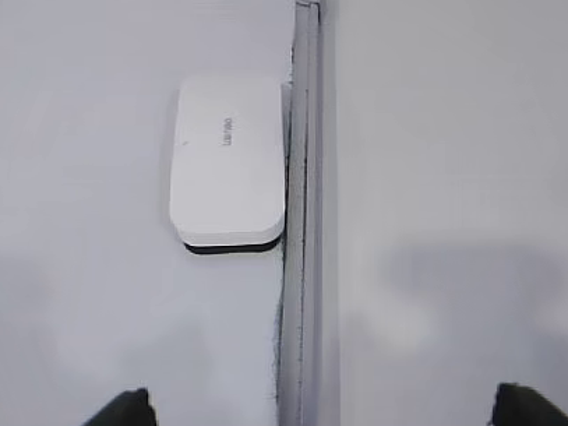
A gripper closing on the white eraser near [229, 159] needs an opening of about 60 mm.
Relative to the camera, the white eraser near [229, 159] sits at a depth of 371 mm.
